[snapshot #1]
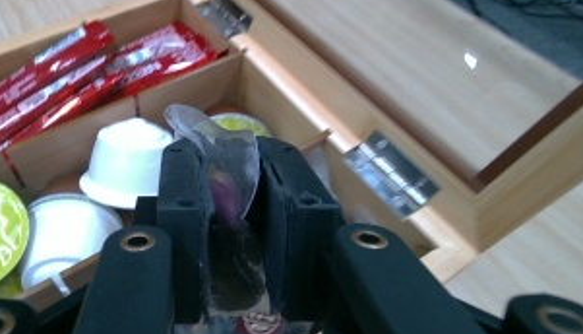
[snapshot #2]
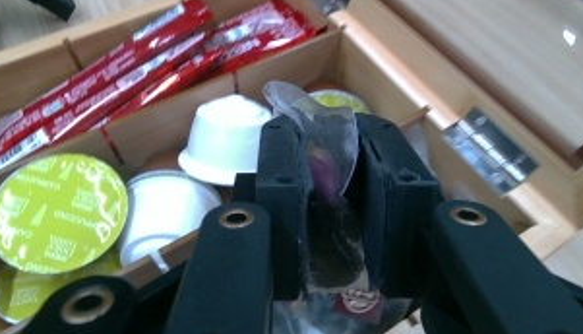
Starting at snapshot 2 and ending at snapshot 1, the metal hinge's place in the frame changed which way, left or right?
left
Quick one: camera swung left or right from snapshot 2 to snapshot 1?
right
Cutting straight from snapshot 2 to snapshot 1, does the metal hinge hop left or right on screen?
left
